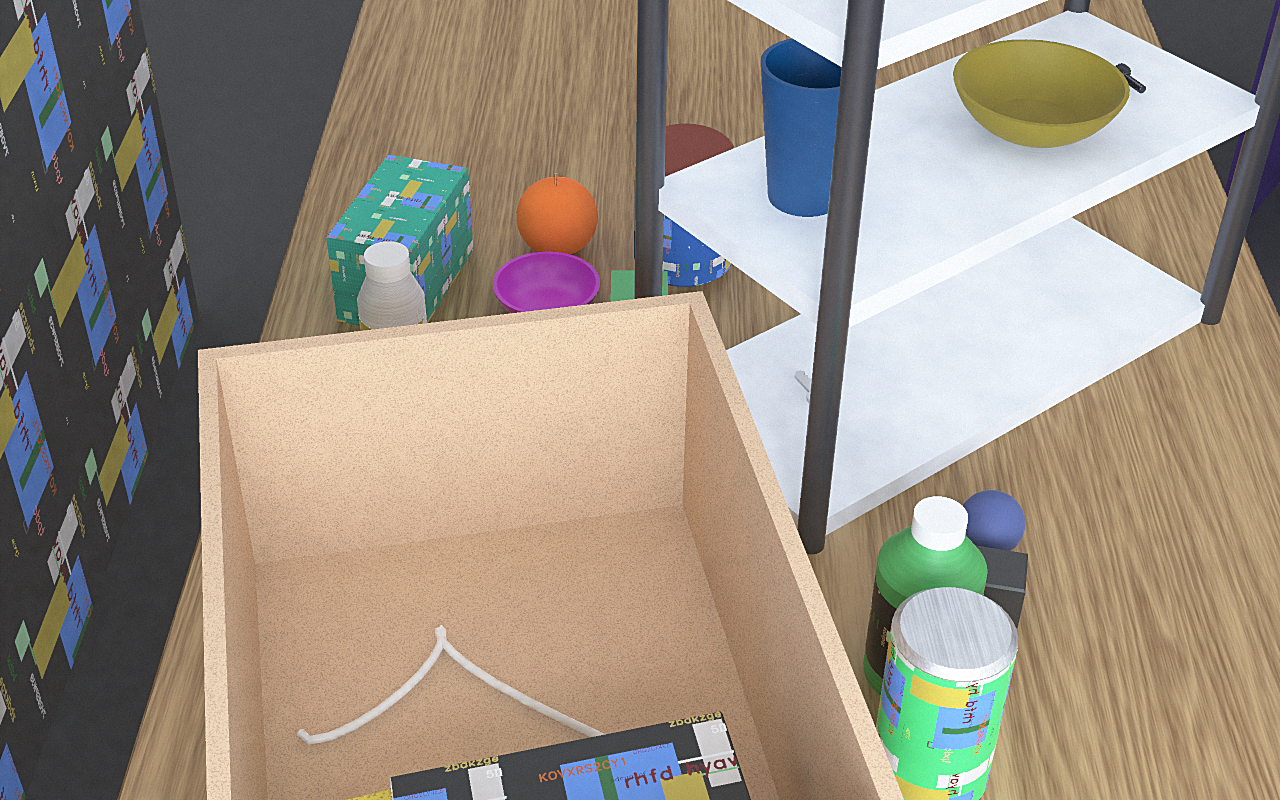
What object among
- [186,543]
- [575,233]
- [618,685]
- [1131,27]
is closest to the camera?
[618,685]

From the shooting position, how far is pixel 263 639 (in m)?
1.048

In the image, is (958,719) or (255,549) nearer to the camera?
(958,719)

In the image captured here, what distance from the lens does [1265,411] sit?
1.228m

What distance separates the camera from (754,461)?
3.043 feet

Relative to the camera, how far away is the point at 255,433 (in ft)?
3.382

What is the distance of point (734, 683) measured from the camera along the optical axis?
1.026 meters

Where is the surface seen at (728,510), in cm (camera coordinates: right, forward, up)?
(5.1, 100.0, -6.4)

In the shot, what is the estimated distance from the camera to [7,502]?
1.628m

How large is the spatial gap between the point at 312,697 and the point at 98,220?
1.018 meters

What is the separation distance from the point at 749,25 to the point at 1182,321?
0.568m

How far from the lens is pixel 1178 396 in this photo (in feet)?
4.067

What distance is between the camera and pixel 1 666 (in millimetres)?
1622

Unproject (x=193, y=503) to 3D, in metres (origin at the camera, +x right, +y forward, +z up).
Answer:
(-0.522, 2.013, -0.121)

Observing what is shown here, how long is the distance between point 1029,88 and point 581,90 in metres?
0.501

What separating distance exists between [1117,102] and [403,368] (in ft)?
1.647

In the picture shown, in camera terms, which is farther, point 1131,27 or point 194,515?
point 194,515

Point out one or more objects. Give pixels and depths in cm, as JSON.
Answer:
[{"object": "ball", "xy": [994, 520], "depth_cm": 108.5}]
